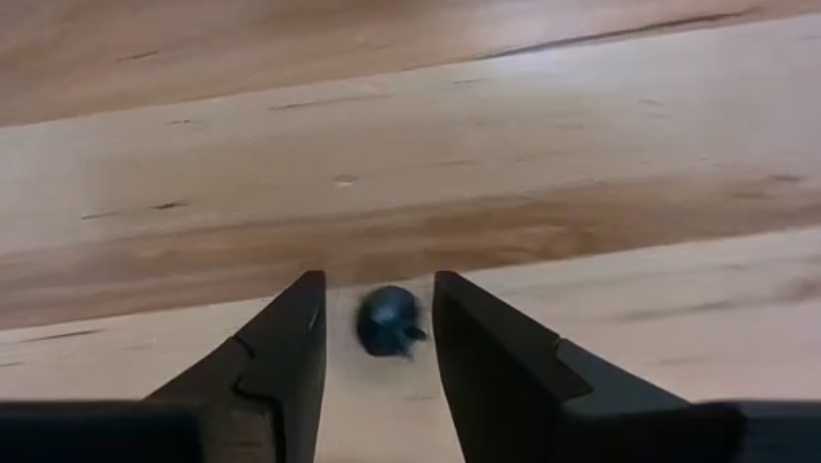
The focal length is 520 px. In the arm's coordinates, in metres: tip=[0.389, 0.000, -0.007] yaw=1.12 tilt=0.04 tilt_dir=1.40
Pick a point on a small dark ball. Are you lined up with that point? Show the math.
Small dark ball: at (389, 332)
Spot straight below the gripper: (387, 291)
Offset right in the picture ~ 0.001 m
Offset up in the picture ~ -0.009 m
Picture right, in the arm's axes = (cos(yaw), sin(yaw)) = (cos(1.12), sin(1.12)) = (0.436, 0.900)
Picture up, in the arm's axes = (-sin(yaw), cos(yaw)) = (-0.900, 0.436)
Move = offset right * picture right + offset up * picture up = 0.001 * (0.436, 0.900) + (-0.009) * (-0.900, 0.436) = (0.009, -0.003) m
New position = tip + move = (0.389, 0.000) + (0.009, -0.003) = (0.398, -0.003) m
Distance to move = sqrt(0.009**2 + (-0.003)**2) = 0.009 m
Lined up (within 0.02 m)? 0.009 < 0.02, so yes
